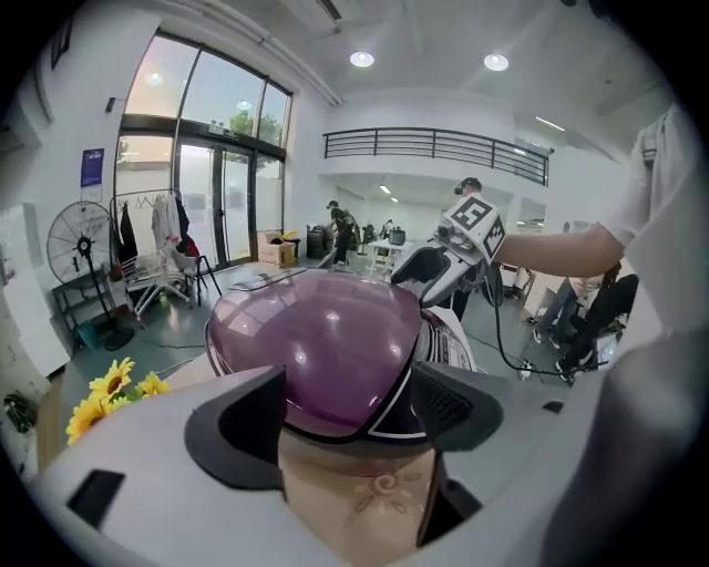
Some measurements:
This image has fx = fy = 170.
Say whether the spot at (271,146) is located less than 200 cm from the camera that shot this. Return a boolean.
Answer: False
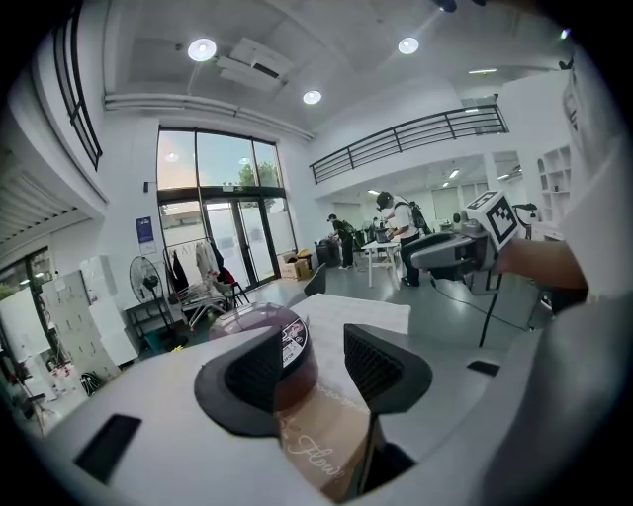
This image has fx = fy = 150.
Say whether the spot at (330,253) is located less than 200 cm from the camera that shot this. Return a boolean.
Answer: False
